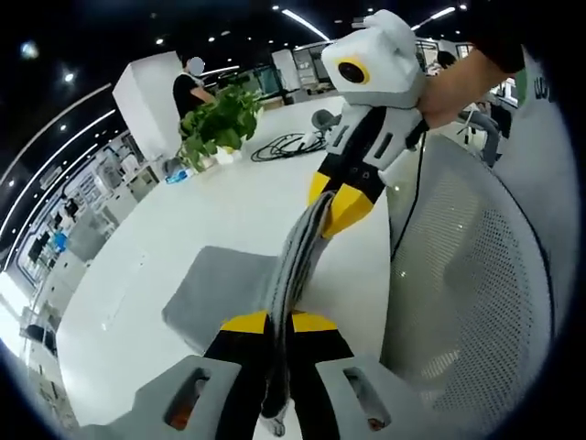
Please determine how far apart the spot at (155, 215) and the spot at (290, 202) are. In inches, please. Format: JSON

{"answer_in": 22.6}

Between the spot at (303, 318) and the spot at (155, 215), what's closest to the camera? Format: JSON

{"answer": "spot at (303, 318)"}

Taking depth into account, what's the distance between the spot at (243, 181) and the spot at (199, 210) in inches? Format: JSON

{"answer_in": 6.3}

